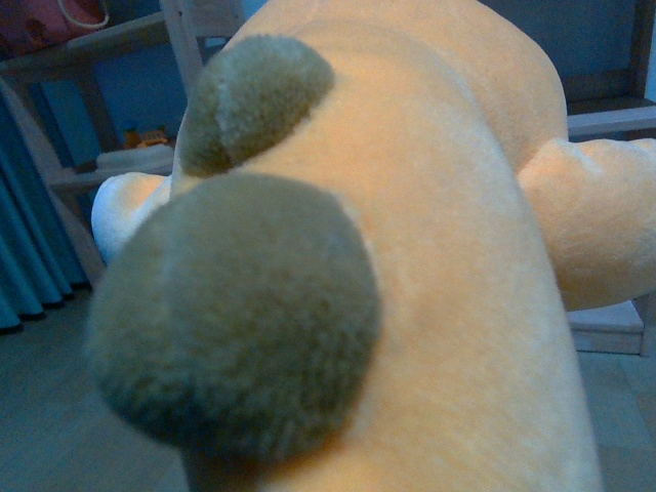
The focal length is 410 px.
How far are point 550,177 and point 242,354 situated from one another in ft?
0.310

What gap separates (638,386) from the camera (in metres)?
0.771

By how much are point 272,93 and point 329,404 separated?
0.149 feet

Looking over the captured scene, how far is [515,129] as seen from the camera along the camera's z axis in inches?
4.18

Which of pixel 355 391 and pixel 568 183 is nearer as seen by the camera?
pixel 355 391

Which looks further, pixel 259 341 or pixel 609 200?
pixel 609 200

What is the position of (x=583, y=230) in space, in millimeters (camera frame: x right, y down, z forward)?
(64, -5, 102)

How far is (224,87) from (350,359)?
4.4 centimetres

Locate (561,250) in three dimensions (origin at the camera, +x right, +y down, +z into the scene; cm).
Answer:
(6.0, 0.0, 10.4)

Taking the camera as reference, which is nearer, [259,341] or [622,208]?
[259,341]

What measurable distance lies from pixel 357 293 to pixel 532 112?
9.3 centimetres

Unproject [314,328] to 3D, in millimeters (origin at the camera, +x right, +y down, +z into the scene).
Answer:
(-2, 9, 49)

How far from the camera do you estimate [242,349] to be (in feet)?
0.151

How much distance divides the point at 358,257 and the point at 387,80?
3.8 centimetres

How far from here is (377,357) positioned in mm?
54

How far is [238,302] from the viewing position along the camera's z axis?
0.152 feet

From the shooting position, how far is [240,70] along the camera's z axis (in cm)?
6.2

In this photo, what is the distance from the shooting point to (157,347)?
1.78 inches

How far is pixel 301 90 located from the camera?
6.4 centimetres

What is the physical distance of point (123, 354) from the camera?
0.046 m

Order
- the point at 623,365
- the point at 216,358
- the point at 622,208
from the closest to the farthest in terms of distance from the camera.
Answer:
the point at 216,358
the point at 622,208
the point at 623,365

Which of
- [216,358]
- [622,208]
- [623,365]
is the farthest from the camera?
[623,365]

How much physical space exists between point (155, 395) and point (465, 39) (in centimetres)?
11.6
